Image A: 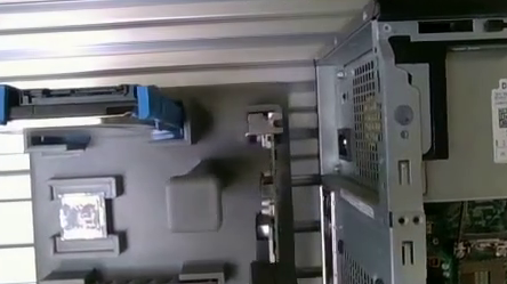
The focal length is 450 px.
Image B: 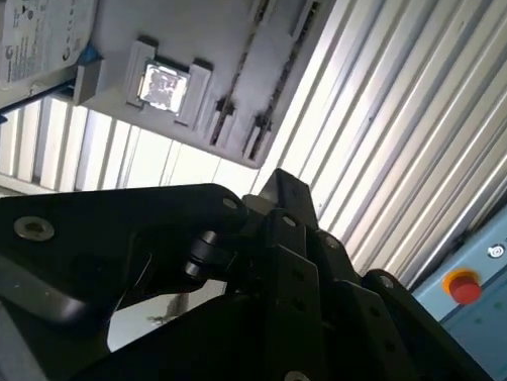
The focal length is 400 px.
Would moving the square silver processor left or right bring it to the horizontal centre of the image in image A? Right.
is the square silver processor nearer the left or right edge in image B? Left.
